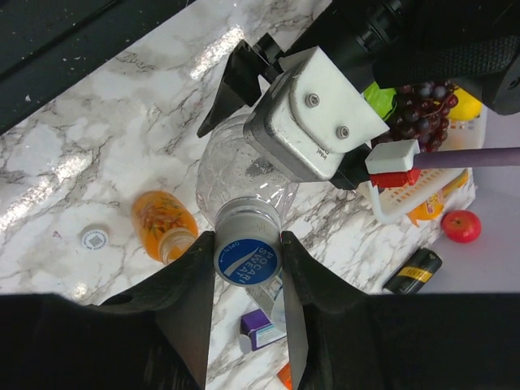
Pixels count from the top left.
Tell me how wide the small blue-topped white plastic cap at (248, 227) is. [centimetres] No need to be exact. 3 cm
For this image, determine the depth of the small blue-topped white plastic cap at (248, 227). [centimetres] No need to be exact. It's 13 cm away.
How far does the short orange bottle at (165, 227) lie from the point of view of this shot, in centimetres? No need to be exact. It's about 33 cm away.
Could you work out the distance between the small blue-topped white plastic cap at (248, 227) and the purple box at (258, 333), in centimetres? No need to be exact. roughly 44 cm
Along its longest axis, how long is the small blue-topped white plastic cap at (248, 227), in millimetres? It's about 39 mm long.
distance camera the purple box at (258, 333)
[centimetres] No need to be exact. Maybe 52 cm.
